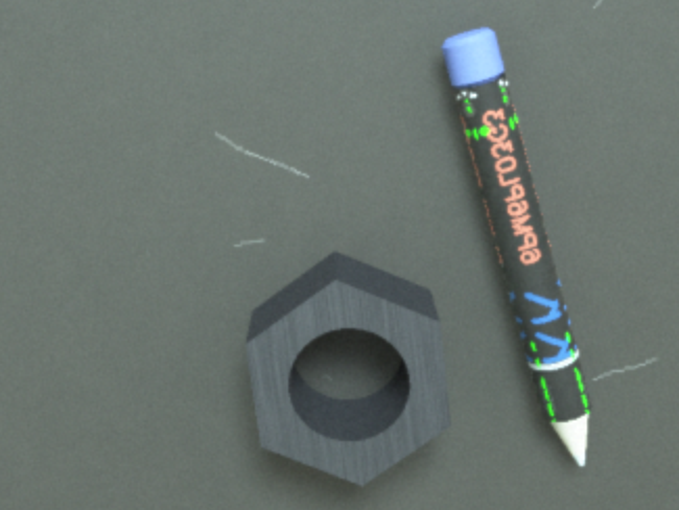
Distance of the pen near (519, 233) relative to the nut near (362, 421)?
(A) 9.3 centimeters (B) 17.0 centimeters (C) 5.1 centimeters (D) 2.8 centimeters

C

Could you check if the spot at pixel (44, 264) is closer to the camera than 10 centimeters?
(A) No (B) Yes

A

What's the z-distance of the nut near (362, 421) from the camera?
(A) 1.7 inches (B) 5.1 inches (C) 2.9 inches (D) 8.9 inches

D

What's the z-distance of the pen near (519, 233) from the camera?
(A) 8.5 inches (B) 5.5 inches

A

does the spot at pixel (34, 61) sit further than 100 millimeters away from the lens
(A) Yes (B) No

A

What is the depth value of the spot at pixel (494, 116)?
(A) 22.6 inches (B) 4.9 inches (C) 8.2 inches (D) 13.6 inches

C

